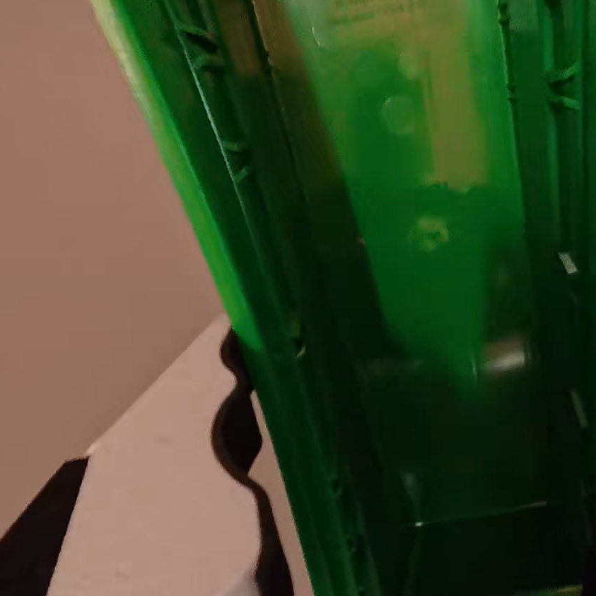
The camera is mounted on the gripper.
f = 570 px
- How far is the long narrow green bin located at (384, 134) from where the picture was taken?
A. 19.5 cm
B. 10.4 cm
- A
- Which lies at the greater depth: pixel (139, 189) or pixel (399, 71)?
A. pixel (139, 189)
B. pixel (399, 71)
- A
- Give me the depth of pixel (433, 18).
A. 29.1 cm
B. 45.9 cm
C. 18.4 cm
D. 72.6 cm
- C
- How far into the scene is pixel (178, 13), counting from the camera?
A. 14.3 cm
B. 111.6 cm
C. 56.3 cm
D. 28.4 cm
- A
- What's the camera depth reading for pixel (187, 20)?
A. 14.7 cm
B. 50.4 cm
C. 7.9 cm
D. 27.2 cm
- A
